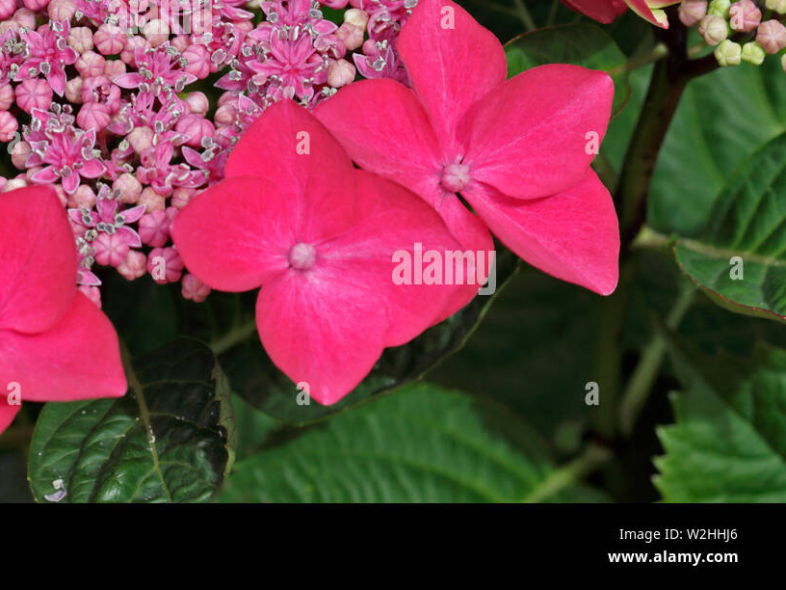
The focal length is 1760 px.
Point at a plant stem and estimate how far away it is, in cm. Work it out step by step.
Position in the image: (651, 362)
Endpoints: (621, 434), (689, 283)
Size in pixels = sqrt((689 - 621)^2 + (434 - 283)^2) = 166 px
Real size: about 3.0 cm
Depth = focal length * real size / size in pixels = 1760 * 3.0 / 166 = 31.8 cm
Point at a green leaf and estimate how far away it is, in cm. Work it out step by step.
Position in the image: (406, 459)
Endpoints: (238, 466), (546, 451)
Size in pixels = sqrt((546 - 238)^2 + (466 - 451)^2) = 308 px
Real size: about 5.5 cm
Depth = focal length * real size / size in pixels = 1760 * 5.5 / 308 = 31.4 cm
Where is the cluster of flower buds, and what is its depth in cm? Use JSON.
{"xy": [76, 38], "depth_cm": 24.8}
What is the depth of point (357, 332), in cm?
23.5
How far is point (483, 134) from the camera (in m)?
0.24
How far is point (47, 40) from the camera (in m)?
0.25
